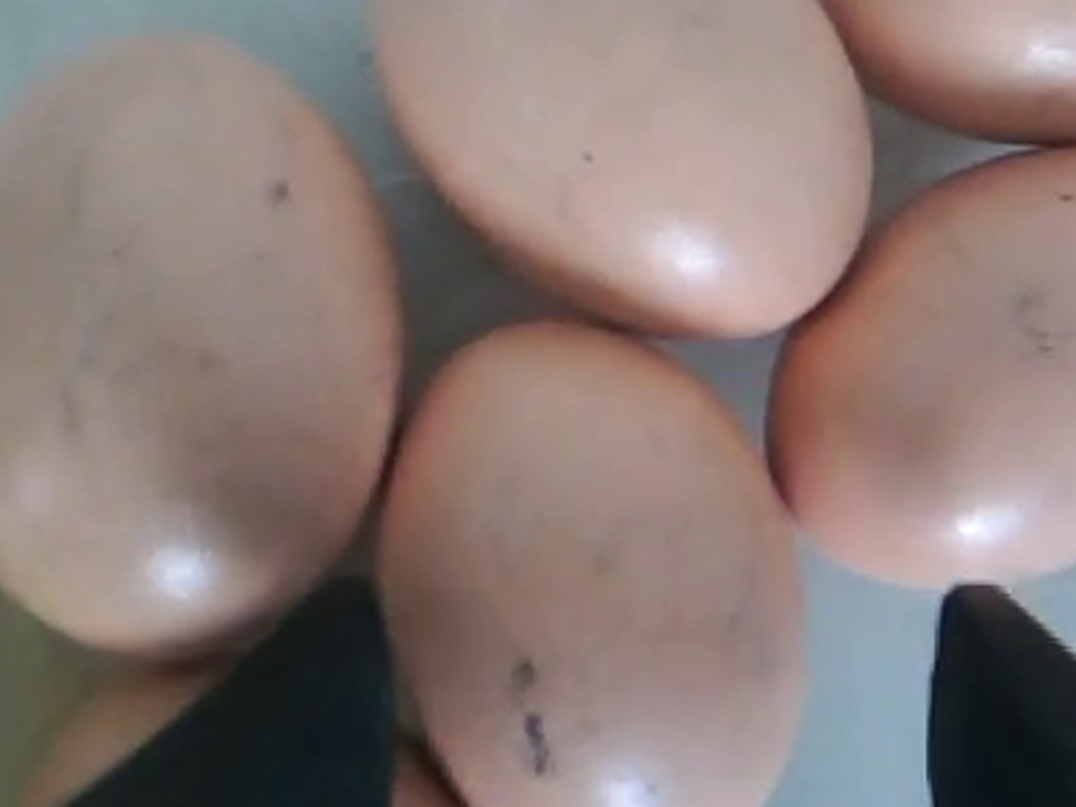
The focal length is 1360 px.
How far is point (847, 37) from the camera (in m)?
0.14
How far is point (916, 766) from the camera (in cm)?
18.1
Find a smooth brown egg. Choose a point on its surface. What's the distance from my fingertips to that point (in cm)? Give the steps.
Where the fingertips would meet: pixel (668, 678), depth: about 12.0 cm
Smooth brown egg: pixel (165, 328), depth: about 11.3 cm
Forward = object depth - fingertip depth = 11.3 - 12.0 = -0.7 cm
Right of the fingertips: about -4.1 cm
Down from the fingertips: about -3.1 cm
Distance = sqrt(forward^2 + right^2 + down^2) = sqrt((-0.7)^2 + (-4.1)^2 + (-3.1)^2) = 5.2 cm
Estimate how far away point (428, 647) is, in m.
0.13
